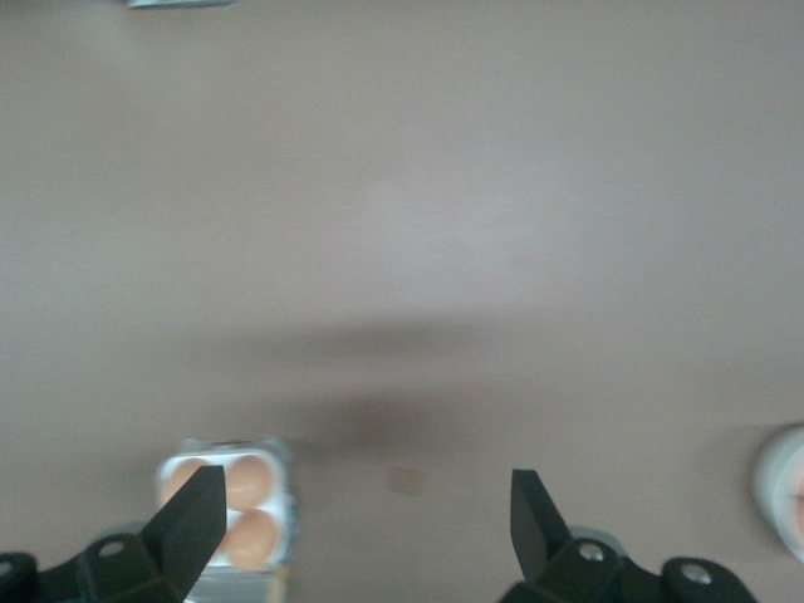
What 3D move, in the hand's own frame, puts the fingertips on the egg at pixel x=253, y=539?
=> left: 105 millimeters, down: 146 millimeters and forward: 194 millimeters
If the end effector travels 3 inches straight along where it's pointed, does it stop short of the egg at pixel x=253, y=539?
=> yes
